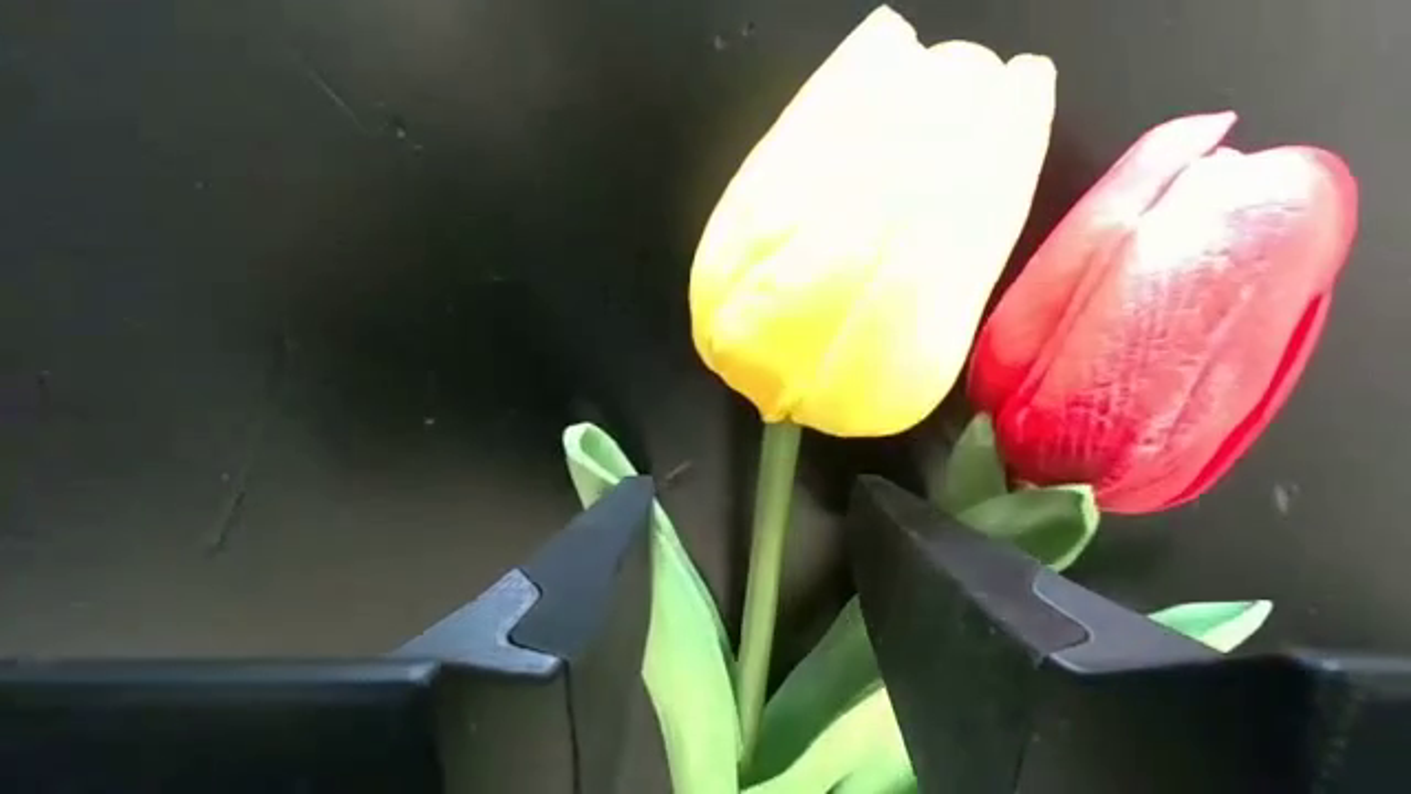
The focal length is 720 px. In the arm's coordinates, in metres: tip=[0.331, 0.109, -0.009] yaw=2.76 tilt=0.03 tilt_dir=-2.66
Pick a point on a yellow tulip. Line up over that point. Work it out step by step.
Yellow tulip: at (869, 243)
Spot straight below the gripper: (769, 512)
Error right in the image ≈ 0.006 m
Error up in the image ≈ 0.044 m
Image right, in the arm's axes = (cos(yaw), sin(yaw)) = (cos(2.76), sin(2.76)) = (-0.928, 0.372)
Image up, in the arm's axes = (-sin(yaw), cos(yaw)) = (-0.372, -0.928)
Move = error right · image right + error up · image up = 0.006 · (-0.928, 0.372) + 0.044 · (-0.372, -0.928) = (-0.022, -0.039) m
Target = tip + move = (0.331, 0.109) + (-0.022, -0.039) = (0.309, 0.070) m
Distance to move = √((-0.022)² + (-0.039)²) = 0.045 m
Lined up before moving (within 0.02 m)? 0.045 ≥ 0.02, so no
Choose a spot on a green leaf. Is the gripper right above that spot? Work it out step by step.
Green leaf: at (671, 629)
Spot straight below the gripper: (769, 512)
Error right in the image ≈ -0.015 m
Error up in the image ≈ -0.014 m
Image right, in the arm's axes = (cos(yaw), sin(yaw)) = (cos(2.76), sin(2.76)) = (-0.928, 0.372)
Image up, in the arm's axes = (-sin(yaw), cos(yaw)) = (-0.372, -0.928)
Move = error right · image right + error up · image up = -0.015 · (-0.928, 0.372) + (-0.014) · (-0.372, -0.928) = (0.019, 0.007) m
Target = tip + move = (0.331, 0.109) + (0.019, 0.007) = (0.350, 0.116) m
Distance to move = √(0.019² + 0.007²) = 0.02025 m
Lined up (within 0.02 m)? 0.02025 ≥ 0.02, so no
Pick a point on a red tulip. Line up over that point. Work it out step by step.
Red tulip: at (1158, 320)
Spot straight below the gripper: (769, 512)
Error right in the image ≈ 0.037 m
Error up in the image ≈ 0.036 m
Image right, in the arm's axes = (cos(yaw), sin(yaw)) = (cos(2.76), sin(2.76)) = (-0.928, 0.372)
Image up, in the arm's axes = (-sin(yaw), cos(yaw)) = (-0.372, -0.928)
Move = error right · image right + error up · image up = 0.037 · (-0.928, 0.372) + 0.036 · (-0.372, -0.928) = (-0.048, -0.020) m
Target = tip + move = (0.331, 0.109) + (-0.048, -0.020) = (0.283, 0.089) m
Distance to move = √((-0.048)² + (-0.020)²) = 0.052 m
Lined up before moving (within 0.02 m)? 0.052 ≥ 0.02, so no
